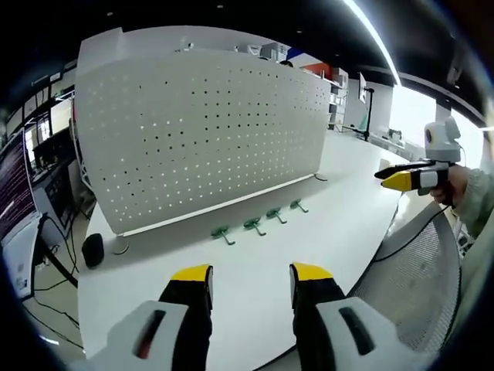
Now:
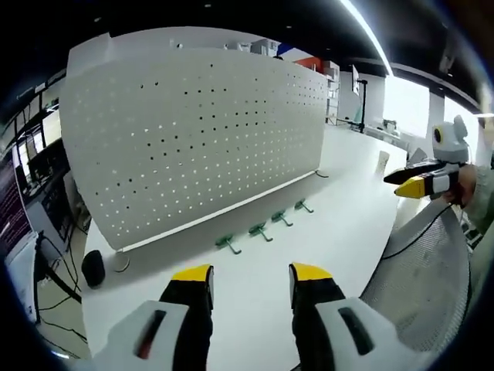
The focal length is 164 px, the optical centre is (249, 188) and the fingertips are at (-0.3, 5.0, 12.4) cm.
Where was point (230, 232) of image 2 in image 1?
[226, 225]
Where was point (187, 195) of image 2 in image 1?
[189, 187]
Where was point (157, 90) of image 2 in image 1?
[166, 88]
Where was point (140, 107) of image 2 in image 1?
[150, 103]
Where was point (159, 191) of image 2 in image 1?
[162, 181]
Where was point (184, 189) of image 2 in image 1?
[186, 181]
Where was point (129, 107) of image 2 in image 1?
[140, 103]
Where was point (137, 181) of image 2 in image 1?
[142, 170]
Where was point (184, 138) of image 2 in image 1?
[188, 134]
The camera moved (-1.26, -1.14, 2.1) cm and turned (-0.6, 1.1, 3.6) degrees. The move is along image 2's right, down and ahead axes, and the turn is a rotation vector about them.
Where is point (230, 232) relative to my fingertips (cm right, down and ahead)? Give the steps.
In image 1: (226, 225)
Lens distortion: small
Corrected for the turn = (226, 225) rotated by (0.6, -1.1, -3.6) degrees = (225, 225)
Shift in y = 225 - 232 = -7 px, too small to triangulate
Estimated depth: about 34.4 cm
Right of the camera: about -4.1 cm
Down from the camera: about 9.5 cm
Offset = (right, down, depth) - fingertips = (-4.1, 9.5, 34.4) - (-0.3, 5.0, 12.4) = (-3.8, 4.5, 22.0) cm
Between the fingers? no
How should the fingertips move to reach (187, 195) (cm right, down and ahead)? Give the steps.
In image 1: (189, 187)
Lens distortion: small
Corrected for the turn = (189, 187) rotated by (0.6, -1.1, -3.6) degrees = (185, 189)
Shift in y = 189 - 195 = -6 px, too small to triangulate
Estimated depth: about 32.3 cm
Right of the camera: about -12.8 cm
Down from the camera: about 1.3 cm
Offset = (right, down, depth) - fingertips = (-12.8, 1.3, 32.3) - (-0.3, 5.0, 12.4) = (-12.5, -3.7, 19.9) cm
Between the fingers? no
